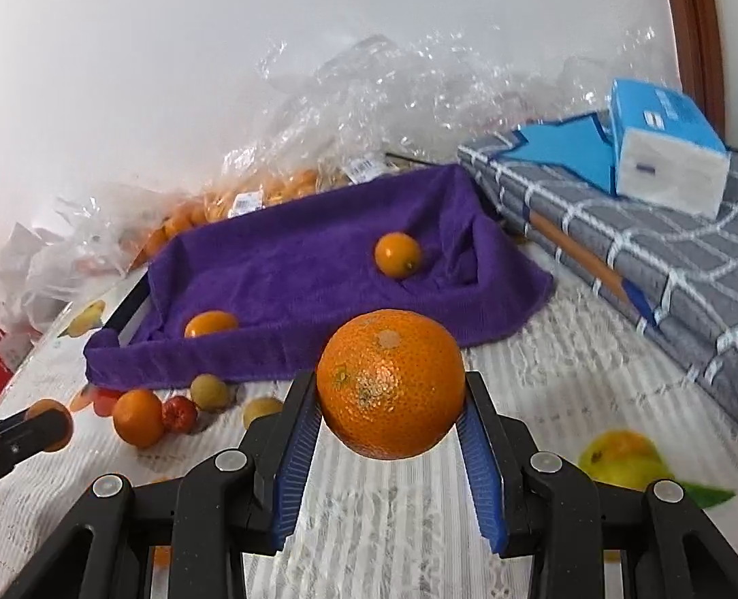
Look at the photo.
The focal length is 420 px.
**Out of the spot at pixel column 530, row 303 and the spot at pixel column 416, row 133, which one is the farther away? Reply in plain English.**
The spot at pixel column 416, row 133 is the farther one.

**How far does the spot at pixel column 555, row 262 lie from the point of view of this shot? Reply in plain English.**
The depth is 0.27m.

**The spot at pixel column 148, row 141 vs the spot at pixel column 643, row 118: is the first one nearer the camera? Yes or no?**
no

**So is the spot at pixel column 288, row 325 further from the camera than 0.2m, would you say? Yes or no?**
yes

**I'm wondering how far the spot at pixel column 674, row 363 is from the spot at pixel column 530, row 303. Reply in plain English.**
approx 0.10m

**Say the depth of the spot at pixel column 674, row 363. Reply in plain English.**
Close to 0.18m.

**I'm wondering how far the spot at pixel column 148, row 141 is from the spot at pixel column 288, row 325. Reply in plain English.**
~0.51m

